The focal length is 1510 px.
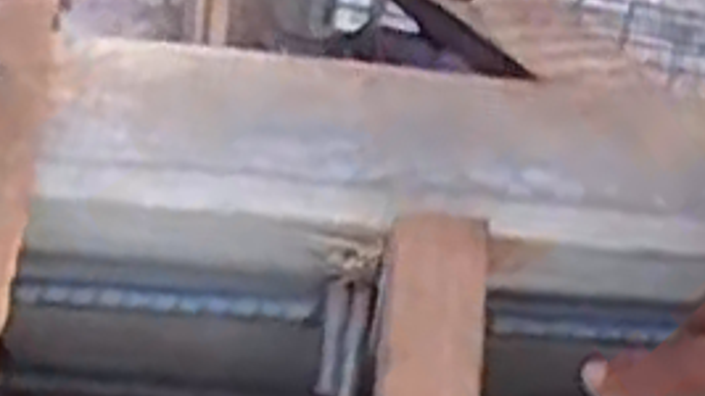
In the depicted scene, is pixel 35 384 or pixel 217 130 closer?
pixel 217 130

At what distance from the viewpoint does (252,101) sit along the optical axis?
57.7 cm

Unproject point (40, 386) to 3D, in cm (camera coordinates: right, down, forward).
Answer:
(-13.3, 8.1, 64.1)

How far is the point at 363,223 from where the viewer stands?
554 millimetres

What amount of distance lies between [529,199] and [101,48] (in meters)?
0.169

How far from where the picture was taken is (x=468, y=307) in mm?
522

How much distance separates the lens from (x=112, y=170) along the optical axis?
55.1 cm

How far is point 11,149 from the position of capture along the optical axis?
1.735 ft

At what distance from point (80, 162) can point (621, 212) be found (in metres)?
0.201

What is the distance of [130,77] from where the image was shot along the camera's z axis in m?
0.566

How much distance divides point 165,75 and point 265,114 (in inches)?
1.62

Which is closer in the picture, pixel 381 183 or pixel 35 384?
pixel 381 183

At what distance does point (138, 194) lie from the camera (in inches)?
21.62

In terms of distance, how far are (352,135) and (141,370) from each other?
0.525 feet

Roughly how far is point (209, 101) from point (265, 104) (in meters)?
0.021

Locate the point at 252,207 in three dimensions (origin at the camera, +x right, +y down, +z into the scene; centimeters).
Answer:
(-3.7, 0.3, 55.2)

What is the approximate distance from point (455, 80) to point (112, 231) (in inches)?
5.67

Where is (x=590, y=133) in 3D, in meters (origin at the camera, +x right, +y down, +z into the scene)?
(0.090, -0.025, 0.581)

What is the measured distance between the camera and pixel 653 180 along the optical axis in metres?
0.577
